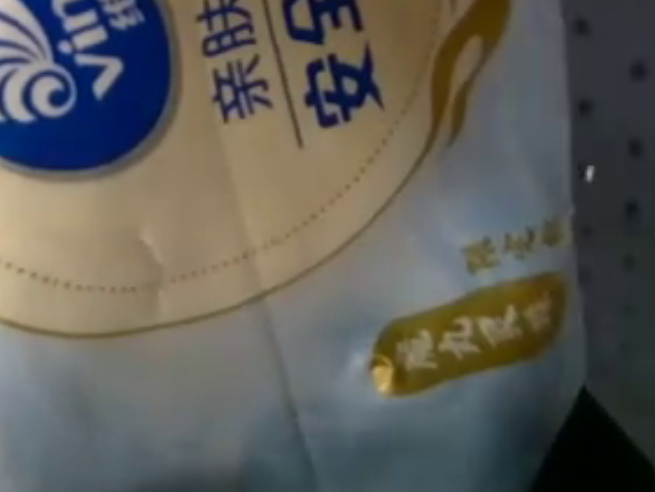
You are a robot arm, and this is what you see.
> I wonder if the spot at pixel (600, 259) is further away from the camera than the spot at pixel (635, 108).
Yes
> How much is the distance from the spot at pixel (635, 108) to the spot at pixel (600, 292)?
11.7 cm
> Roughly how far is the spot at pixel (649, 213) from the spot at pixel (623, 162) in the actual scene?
3.0 cm
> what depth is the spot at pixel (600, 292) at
41.0 cm
